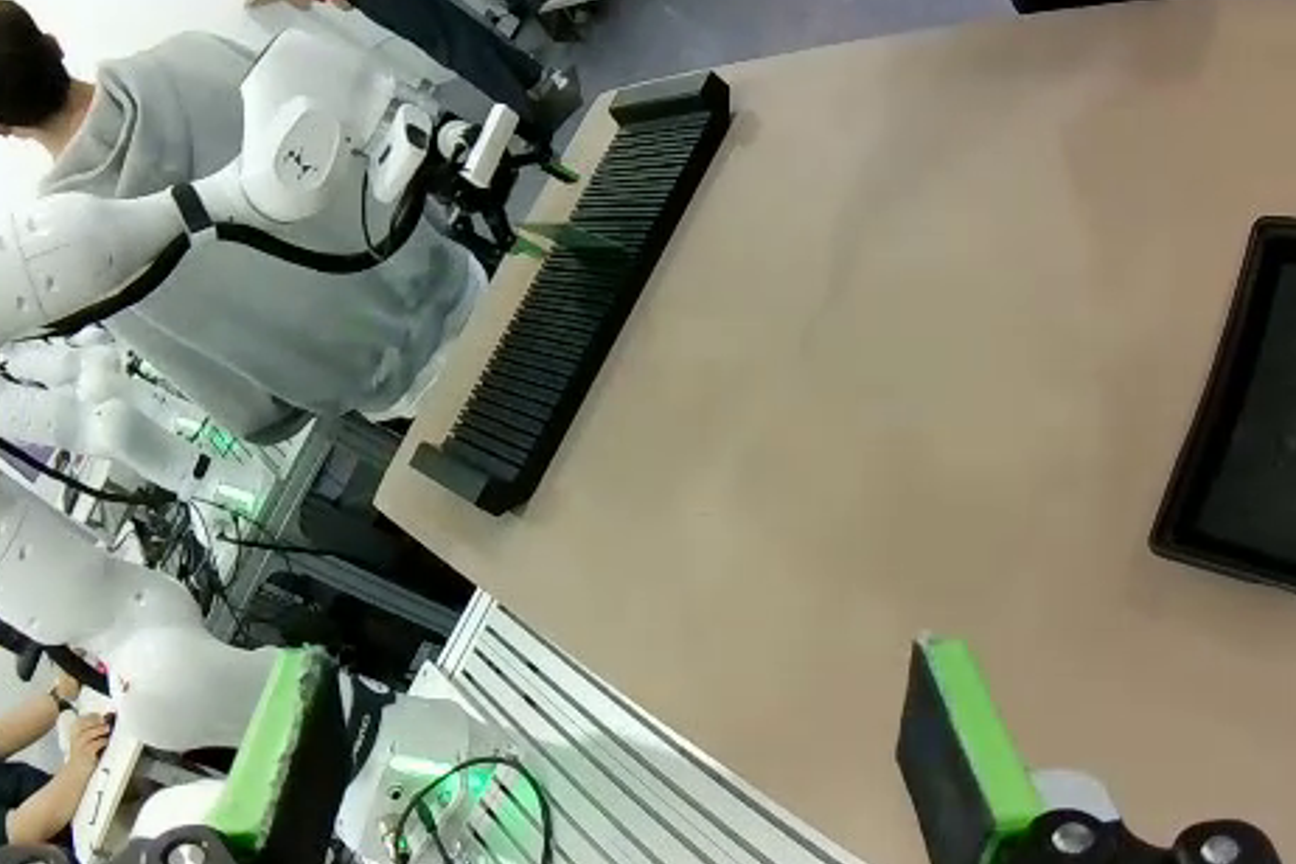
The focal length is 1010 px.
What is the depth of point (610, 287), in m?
0.96
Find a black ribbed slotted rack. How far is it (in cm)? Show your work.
Location: (495, 455)
Endpoints: (461, 494), (700, 75)
Apparent size = √((700 − 461)² + (494 − 75)²) = 482 px
Real size ≈ 47.9 cm
Distance = focal length × real size / apparent size = 1010 × 47.9 / 482 = 100.4 cm
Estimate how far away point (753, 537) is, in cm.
68.7
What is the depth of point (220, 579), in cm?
196.1
